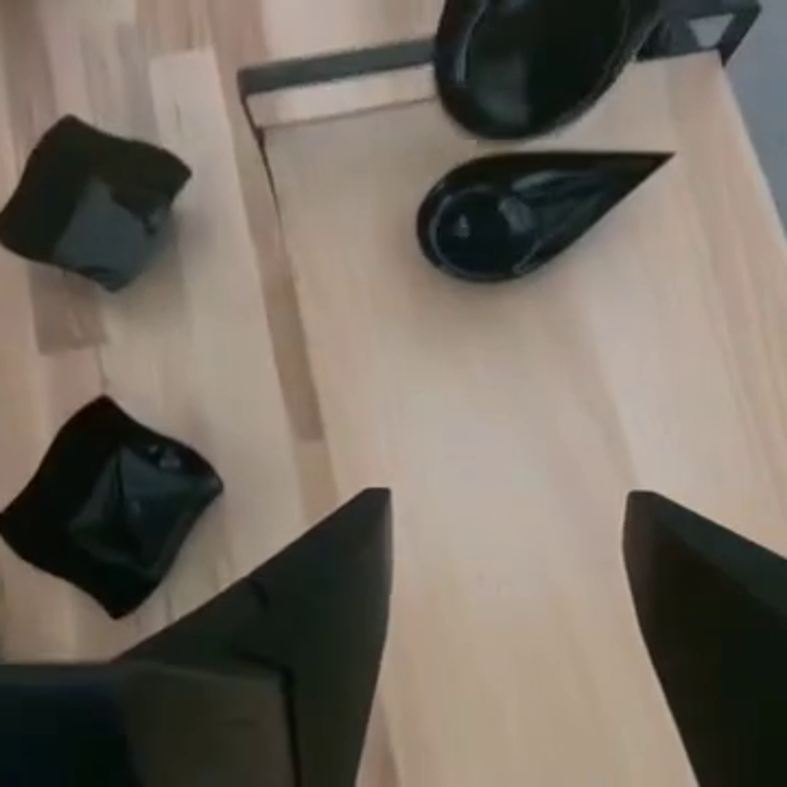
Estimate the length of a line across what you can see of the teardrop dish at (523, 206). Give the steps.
Real size ≈ 4.1 cm
Edge pixels: (539, 154), (546, 263)
Size in pixels = √((546 − 539)² + (263 − 154)²) = 109 px
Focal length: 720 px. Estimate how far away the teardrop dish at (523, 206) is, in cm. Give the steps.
Distance = focal length × real size / size in pixels = 720 × 4.1 / 109 = 27.1 cm
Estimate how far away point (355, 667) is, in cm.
8.2
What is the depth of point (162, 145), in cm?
44.4
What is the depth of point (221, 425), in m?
0.41
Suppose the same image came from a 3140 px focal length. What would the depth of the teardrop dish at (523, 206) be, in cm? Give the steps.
Distance = focal length × real size / size in pixels = 3140 × 4.1 / 109 = 118.1 cm
